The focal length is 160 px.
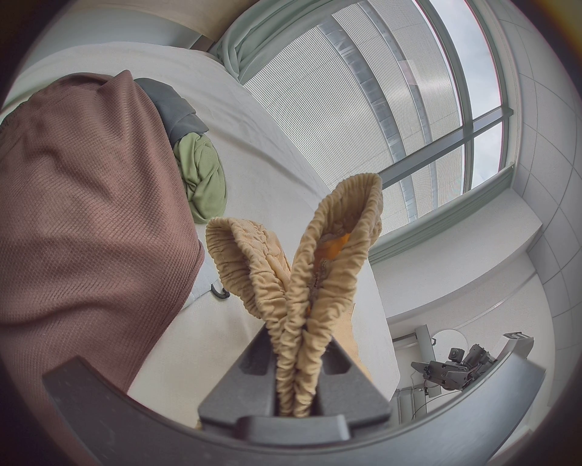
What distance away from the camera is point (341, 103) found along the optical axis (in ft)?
2.889

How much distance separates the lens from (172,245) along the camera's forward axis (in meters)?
0.115

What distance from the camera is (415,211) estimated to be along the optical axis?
59.84 inches

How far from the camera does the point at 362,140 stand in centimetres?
109.4

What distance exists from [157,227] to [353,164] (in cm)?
146.8

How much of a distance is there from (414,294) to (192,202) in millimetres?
2295

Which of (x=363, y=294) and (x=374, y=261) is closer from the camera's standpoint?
(x=363, y=294)

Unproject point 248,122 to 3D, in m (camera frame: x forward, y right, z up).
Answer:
(0.468, -0.147, 0.387)

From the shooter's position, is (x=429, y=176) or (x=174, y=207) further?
(x=429, y=176)

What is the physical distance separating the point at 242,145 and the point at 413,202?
1822 millimetres

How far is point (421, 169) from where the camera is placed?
1.172 metres

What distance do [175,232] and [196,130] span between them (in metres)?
0.160

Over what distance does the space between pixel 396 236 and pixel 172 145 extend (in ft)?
6.786

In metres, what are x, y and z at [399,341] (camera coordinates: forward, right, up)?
(1.699, 1.572, -1.558)

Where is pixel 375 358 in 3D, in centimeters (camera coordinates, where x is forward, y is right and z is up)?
(45.4, 32.3, -47.9)

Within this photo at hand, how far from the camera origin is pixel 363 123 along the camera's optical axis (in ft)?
3.236

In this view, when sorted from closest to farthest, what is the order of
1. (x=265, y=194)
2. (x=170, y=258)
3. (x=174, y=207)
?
(x=170, y=258), (x=174, y=207), (x=265, y=194)

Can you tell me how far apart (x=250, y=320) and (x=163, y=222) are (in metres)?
0.153

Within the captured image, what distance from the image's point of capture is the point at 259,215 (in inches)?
11.82

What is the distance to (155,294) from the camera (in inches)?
3.52

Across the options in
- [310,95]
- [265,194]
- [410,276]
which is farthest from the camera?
[410,276]

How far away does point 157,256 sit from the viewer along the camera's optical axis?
3.90 inches

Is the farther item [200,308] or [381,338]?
[381,338]
